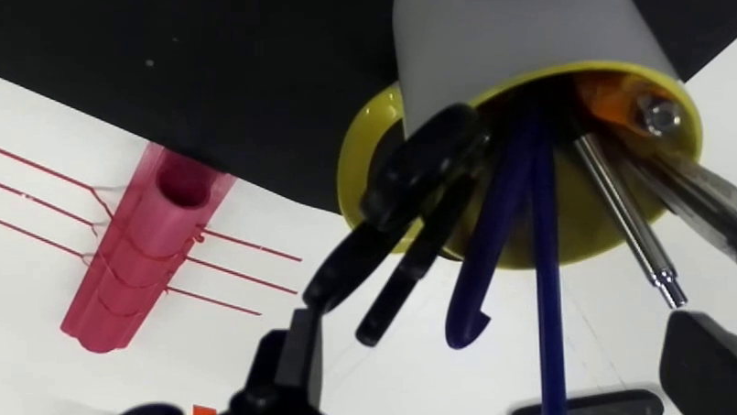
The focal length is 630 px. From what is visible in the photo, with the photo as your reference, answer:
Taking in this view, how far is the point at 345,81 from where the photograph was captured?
27.1cm

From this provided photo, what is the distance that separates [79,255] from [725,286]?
1.254ft

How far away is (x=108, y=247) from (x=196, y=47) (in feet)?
0.464

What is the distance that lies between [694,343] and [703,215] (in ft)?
0.104

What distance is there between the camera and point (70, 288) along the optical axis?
380mm

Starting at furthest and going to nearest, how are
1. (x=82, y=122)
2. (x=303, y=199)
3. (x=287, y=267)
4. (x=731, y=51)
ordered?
(x=287, y=267)
(x=303, y=199)
(x=82, y=122)
(x=731, y=51)

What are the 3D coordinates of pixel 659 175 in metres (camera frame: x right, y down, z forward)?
(0.077, -0.008, 0.167)

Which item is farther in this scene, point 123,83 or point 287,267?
point 287,267

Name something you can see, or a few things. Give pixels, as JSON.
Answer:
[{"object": "black-handled scissors", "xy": [424, 164]}]

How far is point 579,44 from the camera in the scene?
0.524ft

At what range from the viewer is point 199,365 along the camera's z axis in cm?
44.3

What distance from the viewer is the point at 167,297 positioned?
15.21 inches

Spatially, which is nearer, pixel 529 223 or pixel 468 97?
pixel 468 97

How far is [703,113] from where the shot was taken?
0.942 feet

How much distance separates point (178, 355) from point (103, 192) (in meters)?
0.159

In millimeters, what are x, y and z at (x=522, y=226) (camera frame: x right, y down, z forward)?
(52, 7, 213)

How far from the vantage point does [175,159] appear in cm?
30.1

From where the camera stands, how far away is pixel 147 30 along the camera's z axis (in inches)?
10.06
